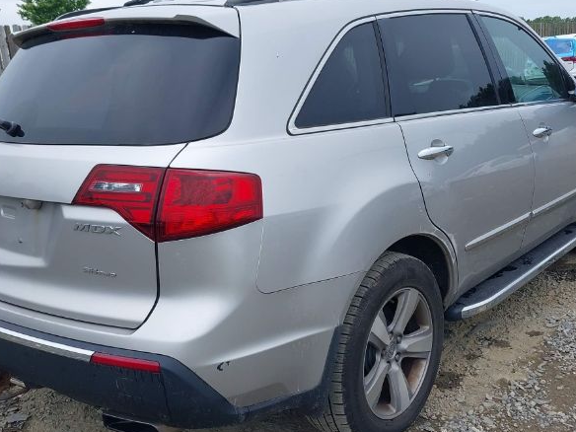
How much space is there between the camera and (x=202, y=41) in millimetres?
2299

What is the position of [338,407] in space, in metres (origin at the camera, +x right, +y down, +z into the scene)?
(0.19, 0.71, 2.48)

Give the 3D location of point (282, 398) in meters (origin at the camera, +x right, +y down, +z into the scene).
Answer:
(-0.02, 0.62, 2.30)

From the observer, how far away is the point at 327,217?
2.28m

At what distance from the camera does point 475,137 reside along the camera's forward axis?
311 centimetres

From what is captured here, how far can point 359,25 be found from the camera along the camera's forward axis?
2.75 meters

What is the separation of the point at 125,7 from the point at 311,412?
5.73 ft

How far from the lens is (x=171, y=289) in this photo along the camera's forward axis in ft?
6.83

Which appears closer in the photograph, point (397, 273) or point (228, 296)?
point (228, 296)

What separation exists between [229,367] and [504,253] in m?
1.94

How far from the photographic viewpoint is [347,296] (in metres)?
2.38

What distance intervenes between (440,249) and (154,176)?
4.66 feet

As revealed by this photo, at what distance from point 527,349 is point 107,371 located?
2433 mm

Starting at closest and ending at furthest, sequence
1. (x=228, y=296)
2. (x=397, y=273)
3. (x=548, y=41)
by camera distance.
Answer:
(x=228, y=296) < (x=397, y=273) < (x=548, y=41)

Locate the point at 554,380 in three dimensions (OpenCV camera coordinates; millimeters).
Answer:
(1319, 812, 3309)

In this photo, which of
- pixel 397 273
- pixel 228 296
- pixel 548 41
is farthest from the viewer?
pixel 548 41

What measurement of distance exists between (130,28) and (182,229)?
86cm

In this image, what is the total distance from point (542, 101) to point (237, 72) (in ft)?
7.59

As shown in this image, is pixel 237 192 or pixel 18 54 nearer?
pixel 237 192

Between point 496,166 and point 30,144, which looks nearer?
point 30,144

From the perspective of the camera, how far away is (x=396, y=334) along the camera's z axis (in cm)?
276

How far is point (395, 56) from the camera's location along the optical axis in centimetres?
290

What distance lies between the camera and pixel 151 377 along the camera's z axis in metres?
2.05
